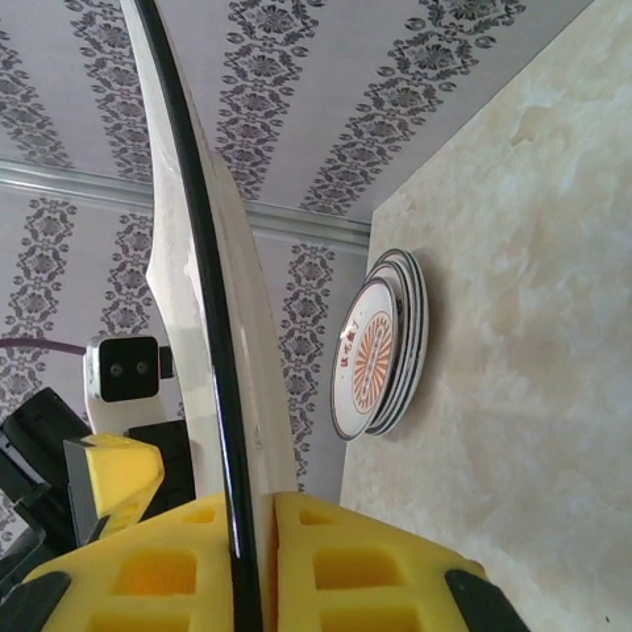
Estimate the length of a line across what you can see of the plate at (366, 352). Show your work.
Real size ≈ 17.5 cm
Edge pixels: (349, 440), (382, 279)
Apparent size = √((382 − 349)² + (440 − 279)²) = 164 px
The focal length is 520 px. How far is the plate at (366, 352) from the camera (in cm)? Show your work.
Depth = focal length × real size ÷ apparent size = 520 × 17.5 ÷ 164 = 55.5 cm
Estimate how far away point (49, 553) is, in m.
0.355
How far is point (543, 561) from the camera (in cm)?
30.2
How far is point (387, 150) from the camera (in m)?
0.573
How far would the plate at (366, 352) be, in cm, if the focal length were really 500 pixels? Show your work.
Depth = focal length × real size ÷ apparent size = 500 × 17.5 ÷ 164 = 53.4 cm
